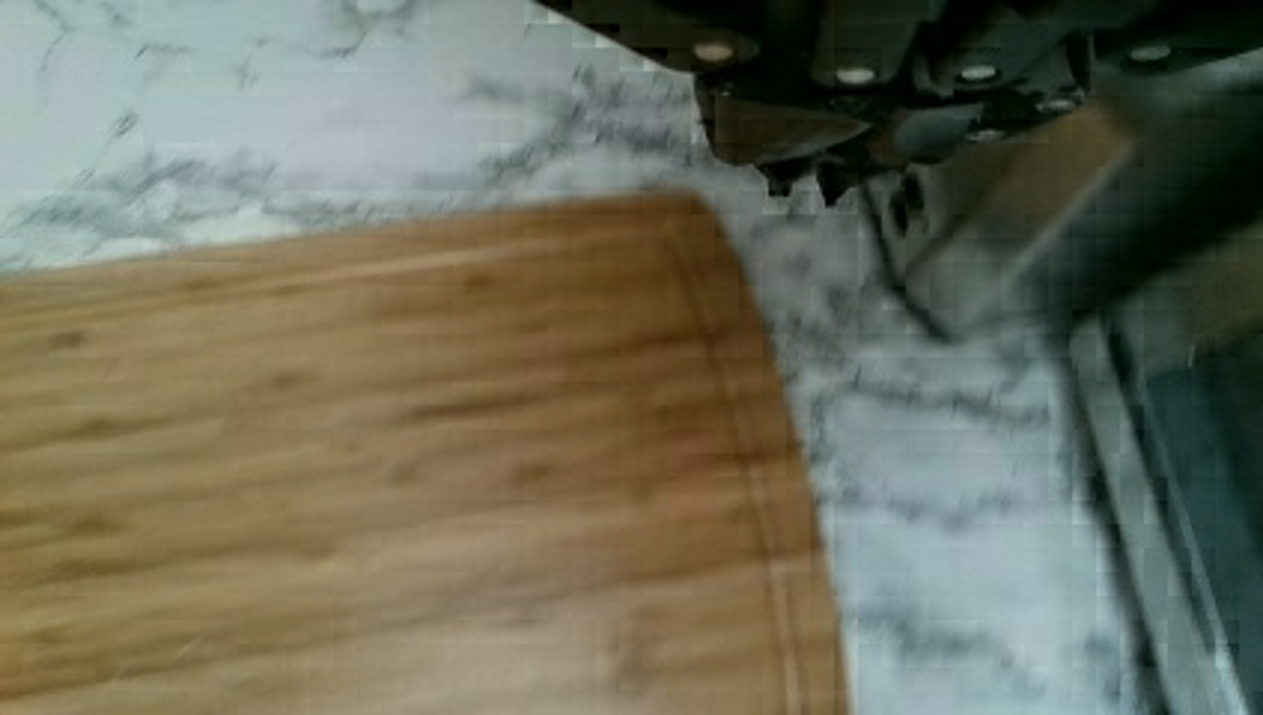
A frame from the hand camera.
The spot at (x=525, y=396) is 2 centimetres above the counter.
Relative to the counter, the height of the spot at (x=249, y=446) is 2 centimetres.
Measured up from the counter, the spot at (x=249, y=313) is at 2 centimetres.
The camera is 37 centimetres above the counter.
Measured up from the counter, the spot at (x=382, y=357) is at 2 centimetres.
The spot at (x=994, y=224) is 9 centimetres above the counter.
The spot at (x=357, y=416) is 2 centimetres above the counter.
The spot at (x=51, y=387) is 2 centimetres above the counter.
